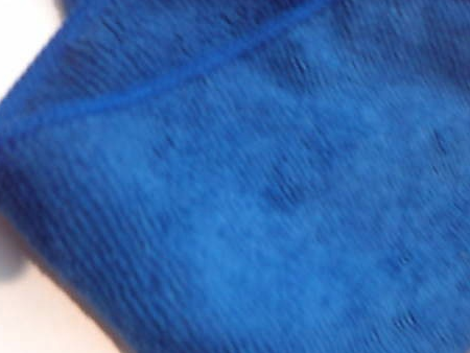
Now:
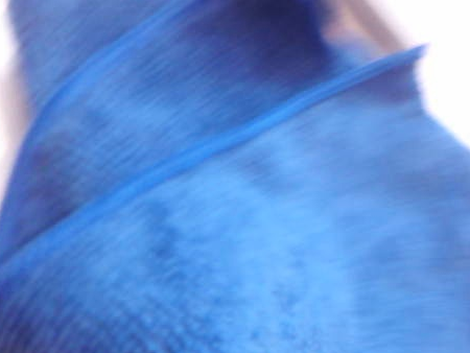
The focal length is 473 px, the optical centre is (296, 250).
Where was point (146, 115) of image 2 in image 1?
out of view
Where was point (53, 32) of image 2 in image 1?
out of view
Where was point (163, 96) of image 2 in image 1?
out of view
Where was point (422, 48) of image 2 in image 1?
out of view
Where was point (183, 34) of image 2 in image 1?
out of view
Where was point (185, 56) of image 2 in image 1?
out of view
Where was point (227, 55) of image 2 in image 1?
out of view
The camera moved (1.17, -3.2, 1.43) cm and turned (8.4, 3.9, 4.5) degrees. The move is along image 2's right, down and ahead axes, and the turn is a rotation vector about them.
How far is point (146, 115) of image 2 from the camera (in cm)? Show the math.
In image 1: out of view, so can't triangulate
Estimated depth: about 11.7 cm
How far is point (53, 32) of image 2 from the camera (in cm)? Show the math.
In image 1: out of view, so can't triangulate
Estimated depth: about 12.1 cm
